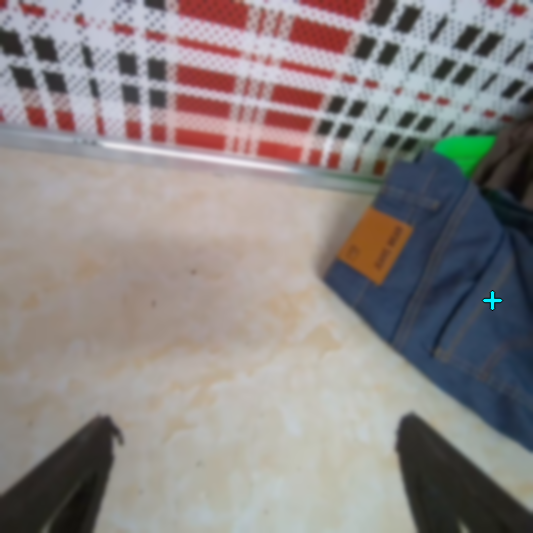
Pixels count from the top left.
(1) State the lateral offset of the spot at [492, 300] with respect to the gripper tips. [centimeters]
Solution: Right by 20.3 centimeters
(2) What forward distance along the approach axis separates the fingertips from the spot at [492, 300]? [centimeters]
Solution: 15.1 centimeters
